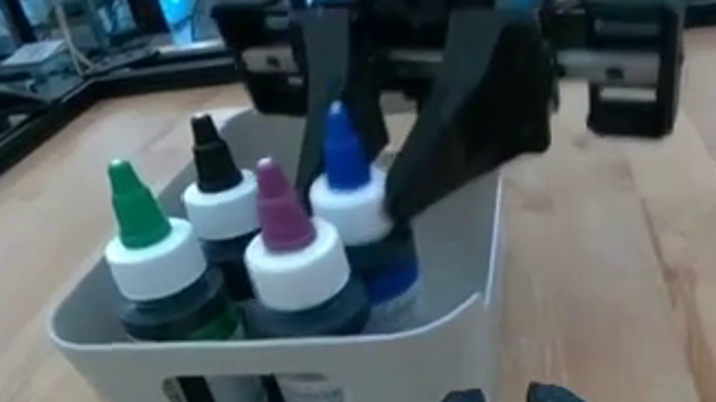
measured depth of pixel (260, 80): 31.3 centimetres.
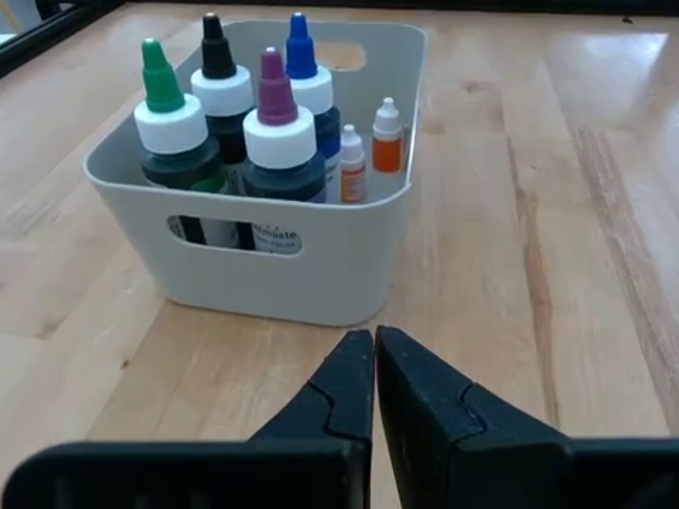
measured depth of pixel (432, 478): 6.9 centimetres.
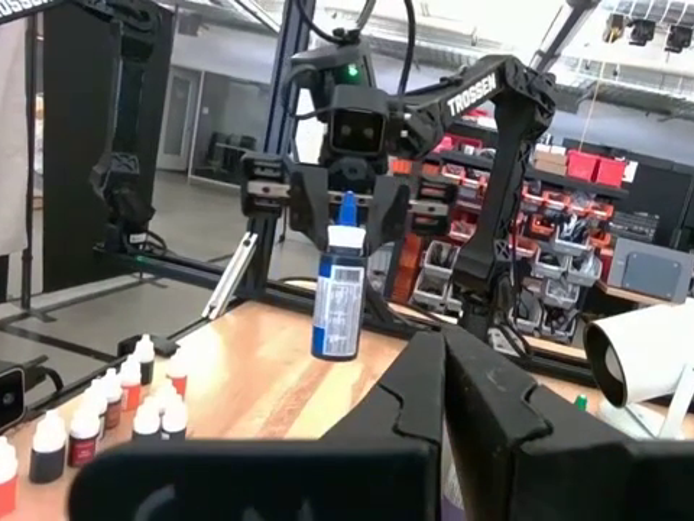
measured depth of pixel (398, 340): 71.6 centimetres.
